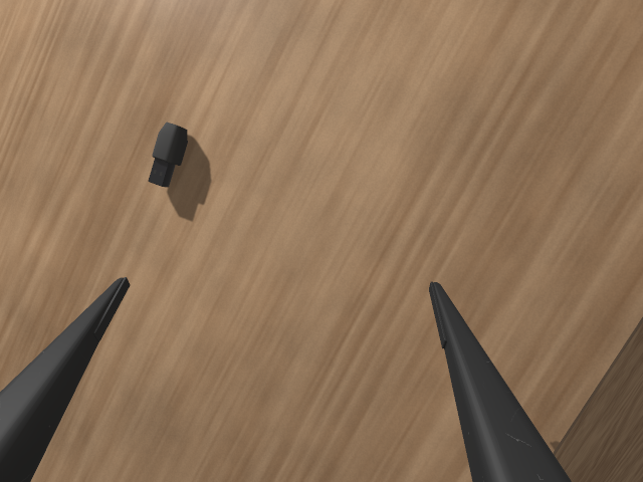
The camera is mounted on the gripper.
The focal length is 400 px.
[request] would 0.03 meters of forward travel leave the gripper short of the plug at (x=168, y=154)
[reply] Yes.
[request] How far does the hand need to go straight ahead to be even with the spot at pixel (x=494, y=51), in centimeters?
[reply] 8.2 centimeters.
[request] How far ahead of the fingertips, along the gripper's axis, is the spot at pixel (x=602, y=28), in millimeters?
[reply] 79 millimeters.
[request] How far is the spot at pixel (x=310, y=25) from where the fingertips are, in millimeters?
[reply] 122 millimeters.
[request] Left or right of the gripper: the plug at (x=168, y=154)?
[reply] Left.
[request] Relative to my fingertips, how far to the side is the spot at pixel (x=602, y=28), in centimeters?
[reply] Right: 12.2 centimeters.
